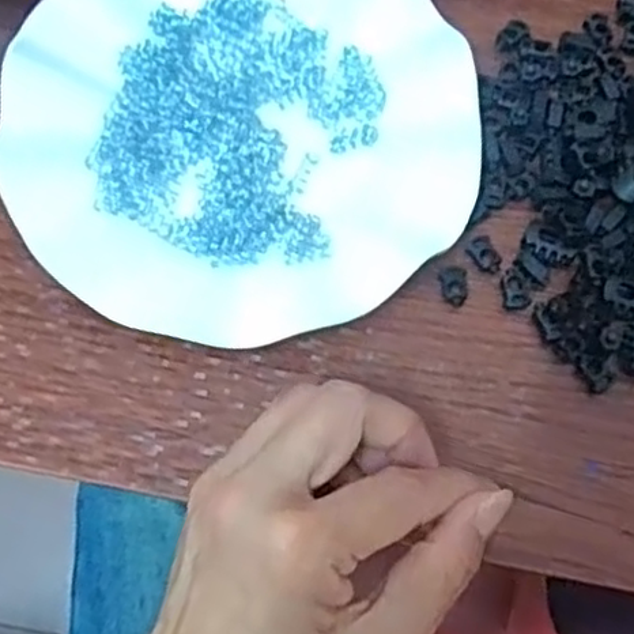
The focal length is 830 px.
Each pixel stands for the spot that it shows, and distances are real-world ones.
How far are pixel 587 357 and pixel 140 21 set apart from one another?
0.742 ft

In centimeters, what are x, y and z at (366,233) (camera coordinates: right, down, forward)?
(1.9, -3.3, 32.1)

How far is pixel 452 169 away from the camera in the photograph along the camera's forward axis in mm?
319

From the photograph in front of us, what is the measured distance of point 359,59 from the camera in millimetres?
346

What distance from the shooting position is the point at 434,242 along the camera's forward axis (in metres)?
0.313

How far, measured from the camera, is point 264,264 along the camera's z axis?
320 millimetres

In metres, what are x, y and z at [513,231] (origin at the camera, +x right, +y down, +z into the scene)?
(0.080, -0.034, 0.332)

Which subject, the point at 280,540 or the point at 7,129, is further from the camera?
the point at 7,129

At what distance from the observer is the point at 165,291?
0.313m

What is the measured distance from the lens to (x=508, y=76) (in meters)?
0.346

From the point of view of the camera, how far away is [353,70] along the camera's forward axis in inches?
13.58

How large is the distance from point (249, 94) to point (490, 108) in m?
0.101

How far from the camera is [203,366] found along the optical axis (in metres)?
0.318

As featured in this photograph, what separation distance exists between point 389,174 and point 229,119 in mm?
70

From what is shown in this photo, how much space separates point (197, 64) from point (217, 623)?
221 millimetres

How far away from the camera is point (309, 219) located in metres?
0.327

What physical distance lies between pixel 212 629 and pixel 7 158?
19.2 centimetres

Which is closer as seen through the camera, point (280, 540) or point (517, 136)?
point (280, 540)

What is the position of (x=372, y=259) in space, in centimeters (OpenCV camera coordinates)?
(2.1, -2.2, 31.6)

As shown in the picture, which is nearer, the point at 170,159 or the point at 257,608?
the point at 257,608

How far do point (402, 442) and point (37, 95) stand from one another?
19.7 centimetres
